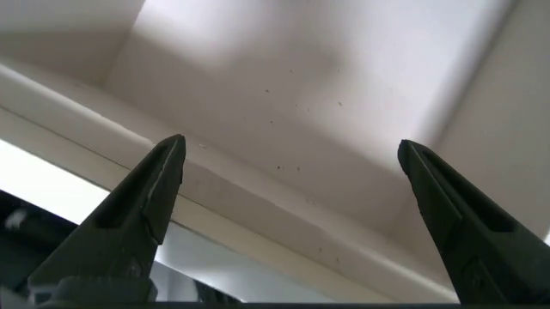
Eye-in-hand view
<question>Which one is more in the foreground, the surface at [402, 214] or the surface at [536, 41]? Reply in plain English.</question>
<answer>The surface at [536, 41] is closer to the camera.</answer>
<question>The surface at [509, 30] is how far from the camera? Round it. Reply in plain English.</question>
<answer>The depth is 25 cm.</answer>
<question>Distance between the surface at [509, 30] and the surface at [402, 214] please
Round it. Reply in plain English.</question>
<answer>Approximately 19 cm.</answer>
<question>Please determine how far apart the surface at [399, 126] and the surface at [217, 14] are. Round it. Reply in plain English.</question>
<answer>Roughly 21 cm in a straight line.</answer>
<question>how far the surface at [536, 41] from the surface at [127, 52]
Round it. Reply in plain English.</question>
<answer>That's roughly 35 cm.</answer>
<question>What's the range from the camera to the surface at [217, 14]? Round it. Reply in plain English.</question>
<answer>Around 26 cm.</answer>
